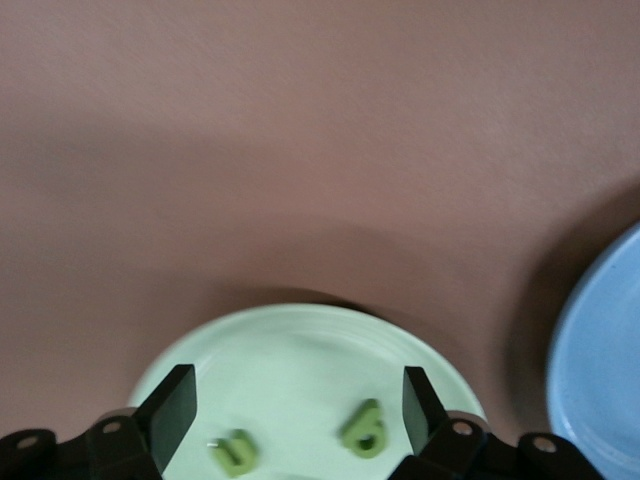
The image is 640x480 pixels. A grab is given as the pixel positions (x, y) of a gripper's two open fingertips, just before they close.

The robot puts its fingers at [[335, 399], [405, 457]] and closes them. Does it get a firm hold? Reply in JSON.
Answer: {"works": true}

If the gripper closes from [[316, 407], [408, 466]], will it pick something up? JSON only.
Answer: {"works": true}

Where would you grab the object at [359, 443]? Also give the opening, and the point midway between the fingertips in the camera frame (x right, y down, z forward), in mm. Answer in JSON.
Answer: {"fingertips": [[328, 404], [406, 457]], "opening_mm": 58, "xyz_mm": [26, 108, 223]}

